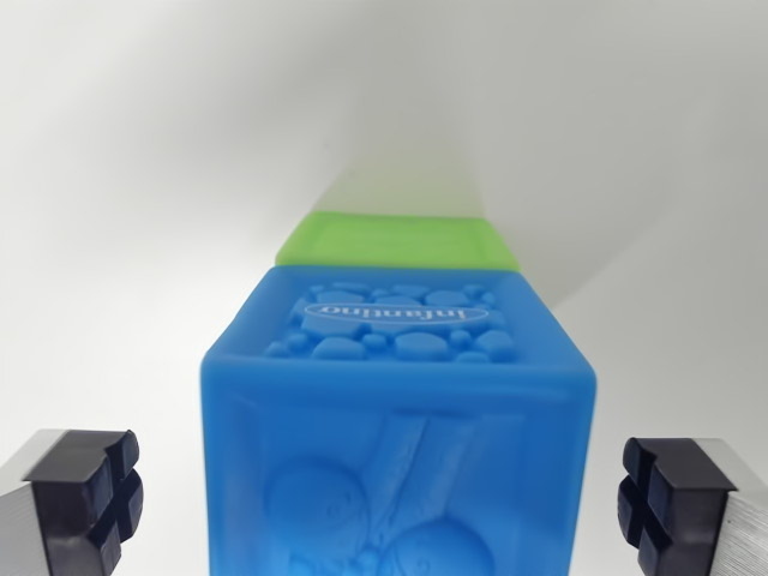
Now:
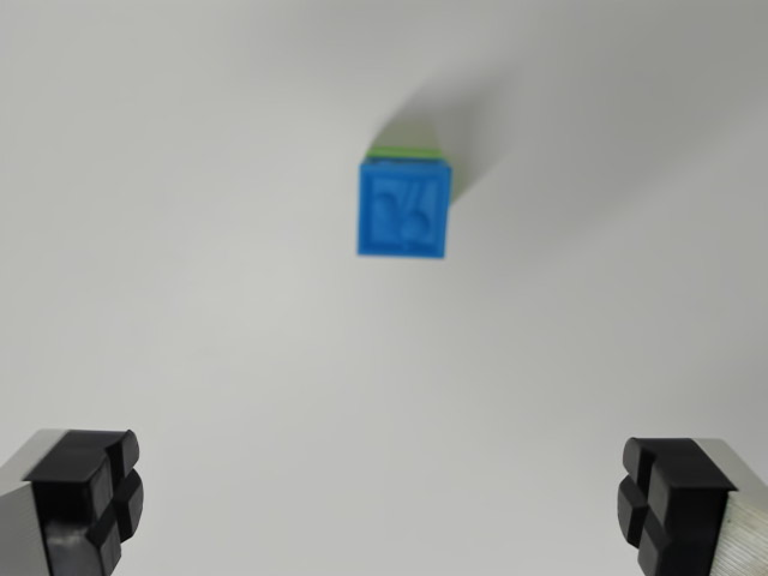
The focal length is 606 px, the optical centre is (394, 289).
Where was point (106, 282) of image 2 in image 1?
out of view
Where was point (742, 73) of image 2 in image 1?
out of view
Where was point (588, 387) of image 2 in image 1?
out of view
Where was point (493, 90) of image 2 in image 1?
[632, 67]
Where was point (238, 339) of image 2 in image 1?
out of view
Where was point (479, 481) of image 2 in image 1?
out of view
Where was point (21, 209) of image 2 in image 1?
out of view
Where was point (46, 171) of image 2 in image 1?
out of view
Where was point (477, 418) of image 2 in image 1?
out of view
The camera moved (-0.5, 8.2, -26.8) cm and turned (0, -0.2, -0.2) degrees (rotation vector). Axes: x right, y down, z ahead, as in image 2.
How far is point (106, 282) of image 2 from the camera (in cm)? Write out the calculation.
Match in image 1: out of view, so can't triangulate
Depth ≈ 48.1 cm
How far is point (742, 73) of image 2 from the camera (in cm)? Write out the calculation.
Match in image 1: out of view, so can't triangulate
Depth ≈ 42.7 cm
